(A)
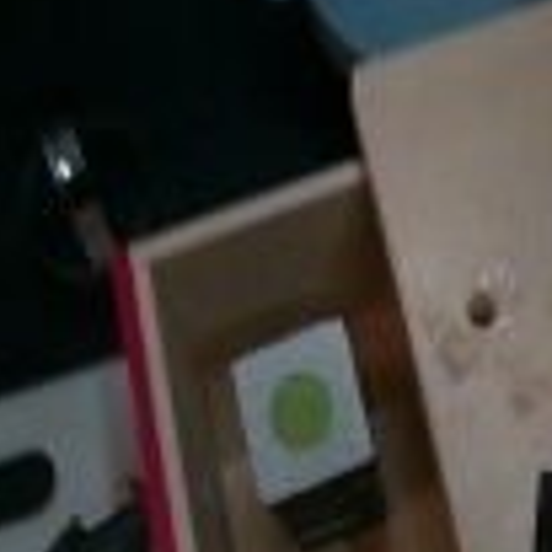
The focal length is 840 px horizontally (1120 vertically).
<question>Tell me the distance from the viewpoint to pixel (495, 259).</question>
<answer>239 mm</answer>
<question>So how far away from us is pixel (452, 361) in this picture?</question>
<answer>232 mm</answer>
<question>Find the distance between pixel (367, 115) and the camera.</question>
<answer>251 mm</answer>
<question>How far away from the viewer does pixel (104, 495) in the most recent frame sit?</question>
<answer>339 mm</answer>
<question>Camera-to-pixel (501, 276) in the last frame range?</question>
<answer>237 mm</answer>
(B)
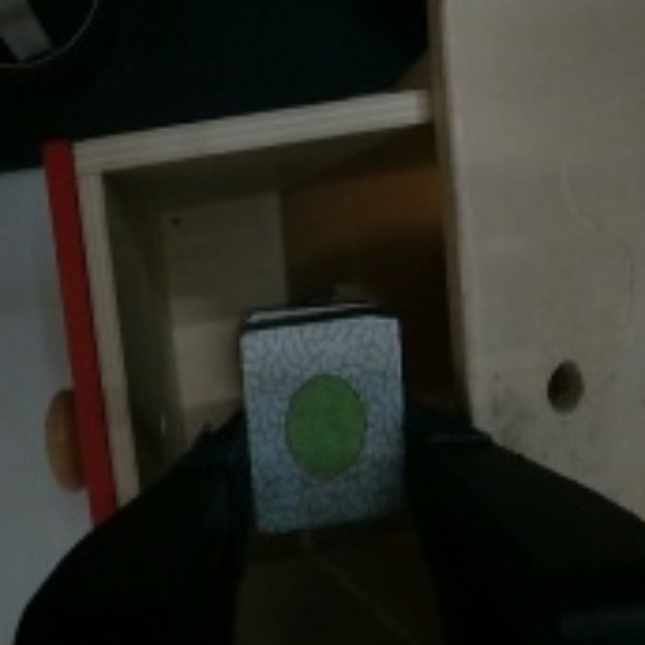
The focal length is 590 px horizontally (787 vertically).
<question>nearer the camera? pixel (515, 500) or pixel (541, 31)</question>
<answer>pixel (515, 500)</answer>
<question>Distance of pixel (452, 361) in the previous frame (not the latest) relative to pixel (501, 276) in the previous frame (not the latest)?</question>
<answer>24 mm</answer>
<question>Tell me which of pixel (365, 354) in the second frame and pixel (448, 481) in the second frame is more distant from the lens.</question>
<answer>pixel (365, 354) in the second frame</answer>
